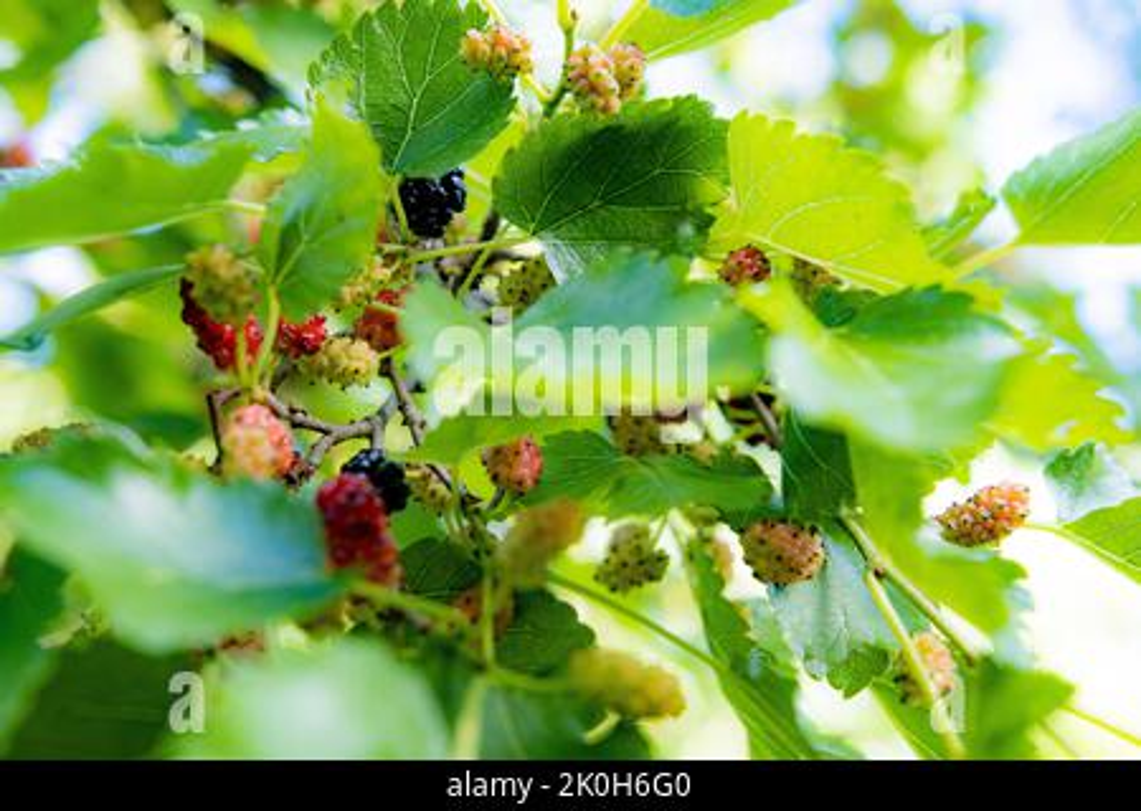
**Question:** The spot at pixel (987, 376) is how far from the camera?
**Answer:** 327 mm

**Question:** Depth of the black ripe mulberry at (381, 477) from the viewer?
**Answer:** 395 mm

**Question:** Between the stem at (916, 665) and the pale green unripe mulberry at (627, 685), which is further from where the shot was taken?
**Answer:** The stem

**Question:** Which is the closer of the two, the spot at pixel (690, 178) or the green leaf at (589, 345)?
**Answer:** The green leaf at (589, 345)

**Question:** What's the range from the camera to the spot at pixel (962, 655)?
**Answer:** 405 mm

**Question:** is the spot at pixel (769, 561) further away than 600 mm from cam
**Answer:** No

